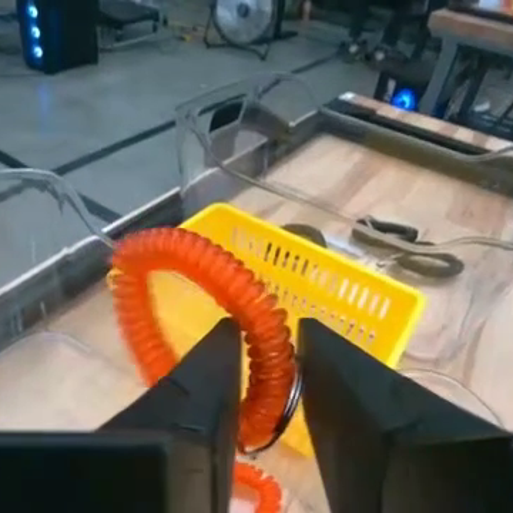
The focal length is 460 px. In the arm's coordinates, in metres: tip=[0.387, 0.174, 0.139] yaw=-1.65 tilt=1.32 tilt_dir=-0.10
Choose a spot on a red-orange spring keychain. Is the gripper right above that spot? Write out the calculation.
Red-orange spring keychain: at (244, 299)
Where the gripper would land: (272, 340)
Gap right in the image: about -0.008 m
Gap up in the image: about -0.002 m
Image right, in the arm's axes = (cos(yaw), sin(yaw)) = (cos(-1.65), sin(-1.65)) = (-0.079, -0.997)
Image up, in the arm's axes = (-sin(yaw), cos(yaw)) = (0.997, -0.079)
Move = gap right * image right + gap up * image up = -0.008 * (-0.079, -0.997) + (-0.002) * (0.997, -0.079) = (-0.001, 0.008) m
Goal = tip + move = (0.387, 0.174) + (-0.001, 0.008) = (0.386, 0.182) m
Distance to move = sqrt((-0.001)^2 + 0.008^2) = 0.008 m
Lined up (within 0.02 m)? 0.008 < 0.02, so yes
